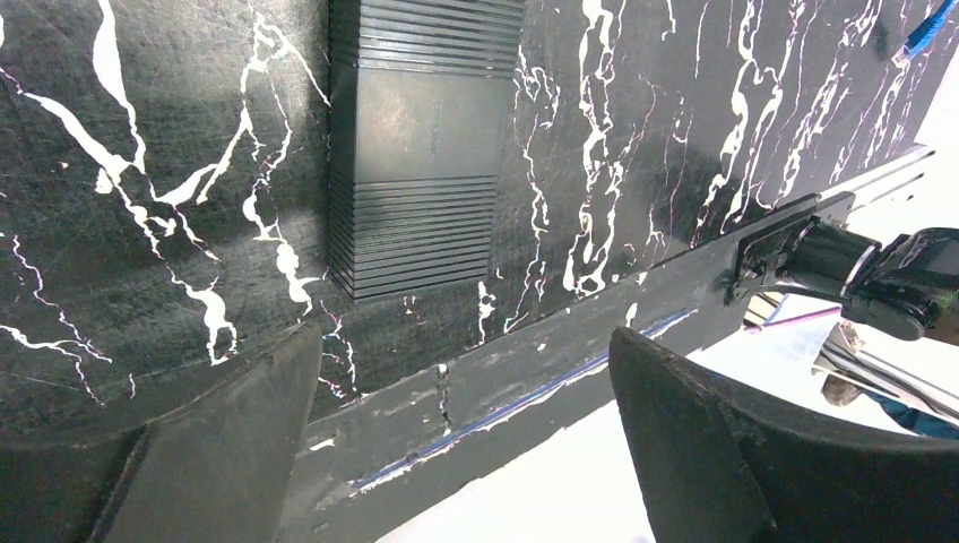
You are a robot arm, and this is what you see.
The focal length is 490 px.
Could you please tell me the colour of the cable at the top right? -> Blue
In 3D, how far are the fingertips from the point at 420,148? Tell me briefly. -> Around 7.5 centimeters to the point at 420,148.
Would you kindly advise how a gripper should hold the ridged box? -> Gently, by its opposite sides
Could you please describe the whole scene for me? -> A dark rectangular box with ridged bands rests on a marble-patterned surface with branching pale veins. Two gripper fingers reach in from the bottom of the view, and a cable end is visible at the top right. Beyond the worn edge of the surface are a clamp-like black fitting and a bright white floor.
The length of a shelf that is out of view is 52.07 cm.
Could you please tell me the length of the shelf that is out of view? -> 52.07 cm
